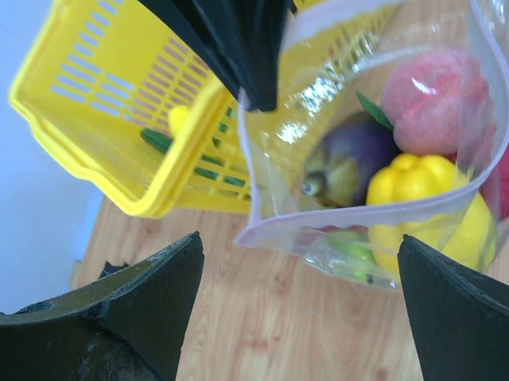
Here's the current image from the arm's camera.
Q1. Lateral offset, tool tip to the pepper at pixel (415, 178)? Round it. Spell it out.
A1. Right: seven centimetres

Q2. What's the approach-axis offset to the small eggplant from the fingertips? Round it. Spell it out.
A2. Nine centimetres

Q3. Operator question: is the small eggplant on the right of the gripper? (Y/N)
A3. Y

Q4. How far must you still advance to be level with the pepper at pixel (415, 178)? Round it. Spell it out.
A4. Six centimetres

